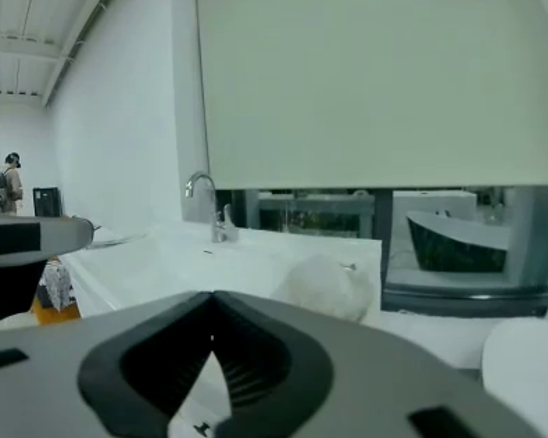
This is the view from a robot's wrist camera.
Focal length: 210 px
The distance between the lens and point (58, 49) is 105.9 cm.
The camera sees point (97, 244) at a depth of 62.5 cm.
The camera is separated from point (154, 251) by 77.6 cm.
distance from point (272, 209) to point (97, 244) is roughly 113.7 cm
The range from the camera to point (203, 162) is 96.0 cm.
